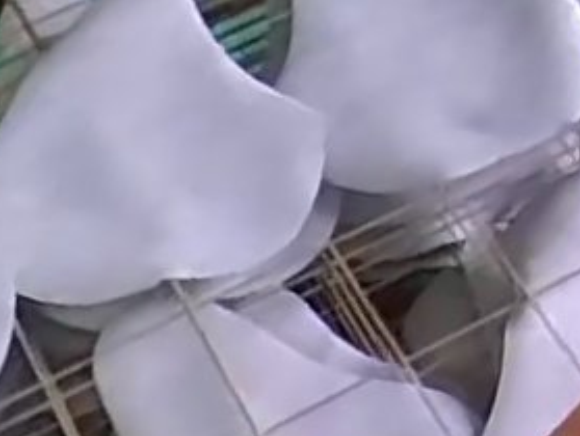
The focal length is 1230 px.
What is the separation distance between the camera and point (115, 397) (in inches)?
31.36

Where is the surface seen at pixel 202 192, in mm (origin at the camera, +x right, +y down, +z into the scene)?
(-61, -18, 862)

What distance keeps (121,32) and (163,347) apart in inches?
9.78

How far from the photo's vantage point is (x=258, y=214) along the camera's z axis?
85.2 centimetres

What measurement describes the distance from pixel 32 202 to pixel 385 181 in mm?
245

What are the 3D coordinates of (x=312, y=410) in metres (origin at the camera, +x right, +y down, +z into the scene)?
(0.015, 0.122, 0.778)

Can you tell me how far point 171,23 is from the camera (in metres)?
0.92

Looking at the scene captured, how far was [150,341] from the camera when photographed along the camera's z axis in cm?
80.3

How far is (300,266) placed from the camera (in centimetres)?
84.6

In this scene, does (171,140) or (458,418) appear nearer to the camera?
(458,418)

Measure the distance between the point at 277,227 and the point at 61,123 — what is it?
0.17 metres

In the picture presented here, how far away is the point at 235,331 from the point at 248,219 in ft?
0.27

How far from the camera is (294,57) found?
920 mm

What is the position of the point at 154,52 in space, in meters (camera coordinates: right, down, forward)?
(-0.098, -0.121, 0.906)

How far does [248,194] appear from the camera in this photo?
2.826 ft

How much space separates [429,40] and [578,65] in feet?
0.37

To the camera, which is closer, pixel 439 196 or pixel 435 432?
pixel 435 432

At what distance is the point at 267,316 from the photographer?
0.83 meters

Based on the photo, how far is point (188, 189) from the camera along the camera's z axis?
33.95 inches

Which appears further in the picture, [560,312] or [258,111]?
[258,111]

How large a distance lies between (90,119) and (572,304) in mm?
361
